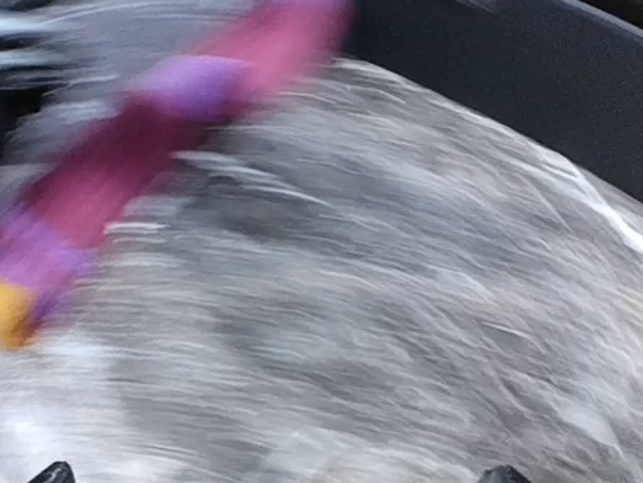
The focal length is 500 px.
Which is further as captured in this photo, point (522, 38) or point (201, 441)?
point (522, 38)

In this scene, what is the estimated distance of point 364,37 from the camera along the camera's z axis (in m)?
0.257

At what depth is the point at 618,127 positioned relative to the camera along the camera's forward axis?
0.187 m

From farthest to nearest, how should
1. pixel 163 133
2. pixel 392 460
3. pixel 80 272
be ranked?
pixel 163 133 → pixel 80 272 → pixel 392 460

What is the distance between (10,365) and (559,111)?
0.260m

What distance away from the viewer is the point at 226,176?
0.223 meters

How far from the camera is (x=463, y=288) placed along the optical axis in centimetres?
18.6

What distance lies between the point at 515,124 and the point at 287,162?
0.114 m

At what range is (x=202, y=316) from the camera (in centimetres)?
18.3

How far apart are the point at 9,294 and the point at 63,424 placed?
0.058m

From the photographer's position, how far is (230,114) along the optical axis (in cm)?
24.0

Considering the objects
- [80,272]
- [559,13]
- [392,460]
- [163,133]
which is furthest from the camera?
[163,133]

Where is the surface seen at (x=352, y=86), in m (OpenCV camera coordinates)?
(0.017, -0.083, 0.258)

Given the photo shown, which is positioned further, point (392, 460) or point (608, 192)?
point (608, 192)

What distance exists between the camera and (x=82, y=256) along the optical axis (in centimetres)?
19.4

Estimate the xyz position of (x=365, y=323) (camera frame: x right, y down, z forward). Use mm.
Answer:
(16, 30, 179)

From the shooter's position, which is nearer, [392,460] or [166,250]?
[392,460]

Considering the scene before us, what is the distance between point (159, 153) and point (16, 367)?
4.49 inches

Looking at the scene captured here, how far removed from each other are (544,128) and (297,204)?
0.404 feet

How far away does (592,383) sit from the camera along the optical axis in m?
0.161

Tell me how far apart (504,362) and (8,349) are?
0.639 feet

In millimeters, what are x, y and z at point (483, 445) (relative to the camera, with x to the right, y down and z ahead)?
(55, 67, 151)

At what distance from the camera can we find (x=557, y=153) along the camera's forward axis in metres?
0.223
